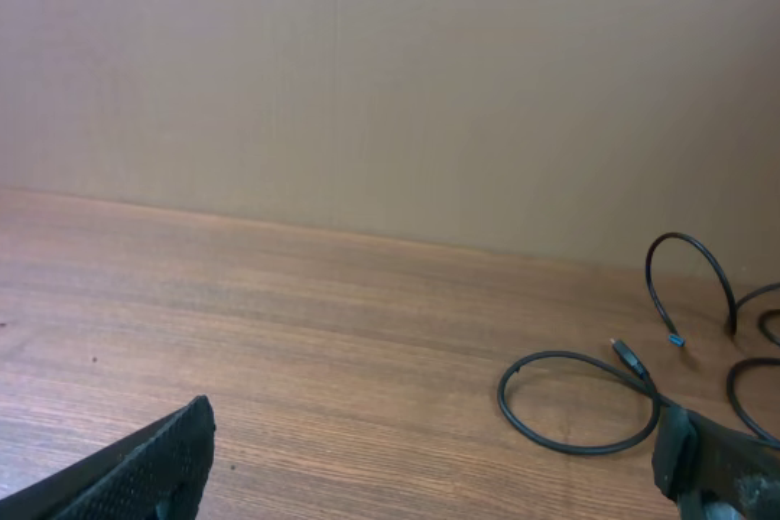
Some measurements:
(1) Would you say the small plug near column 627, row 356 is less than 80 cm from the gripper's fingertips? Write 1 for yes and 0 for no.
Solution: 1
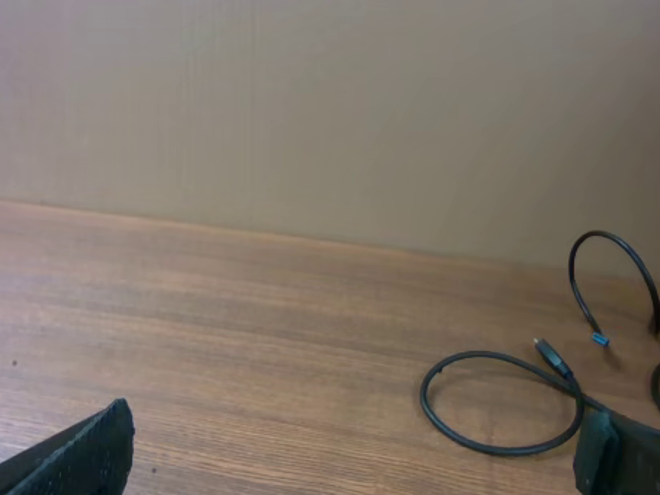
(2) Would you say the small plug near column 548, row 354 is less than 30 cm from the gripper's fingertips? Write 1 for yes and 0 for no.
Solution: 0
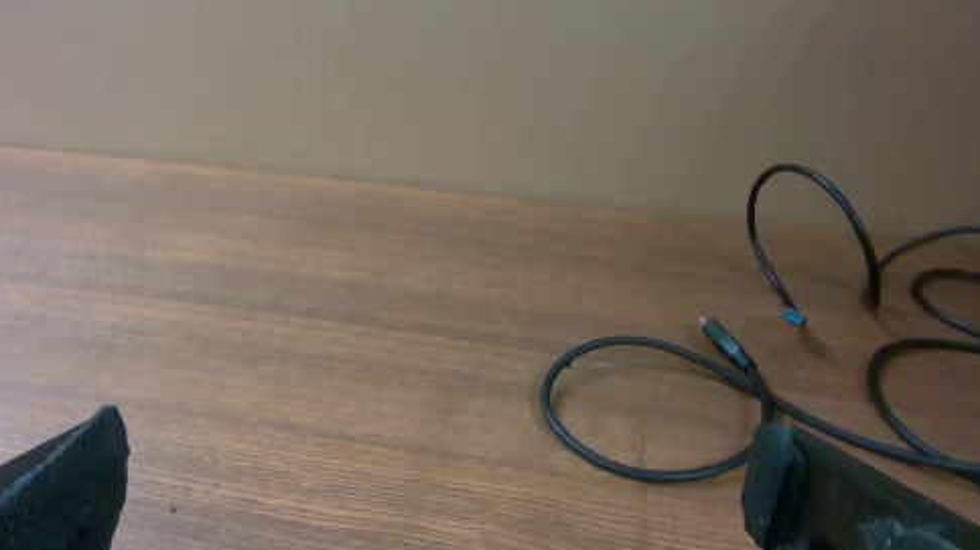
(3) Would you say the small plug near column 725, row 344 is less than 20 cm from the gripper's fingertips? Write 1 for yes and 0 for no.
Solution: 0
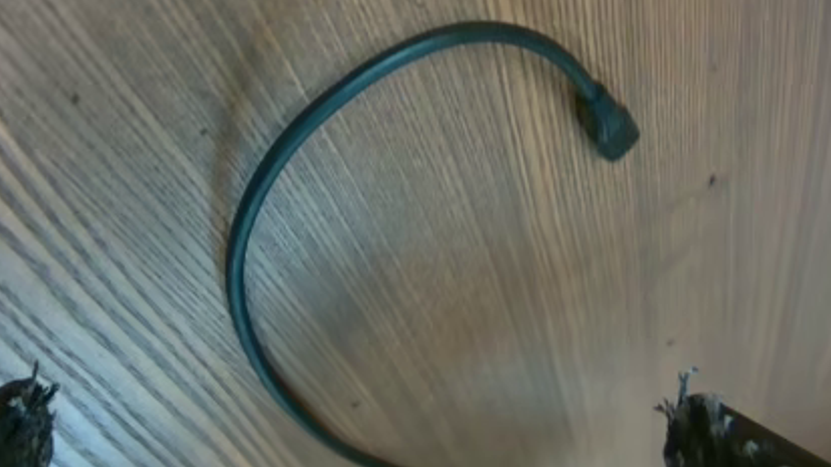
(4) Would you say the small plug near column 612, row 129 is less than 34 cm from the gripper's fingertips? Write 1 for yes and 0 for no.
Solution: 1
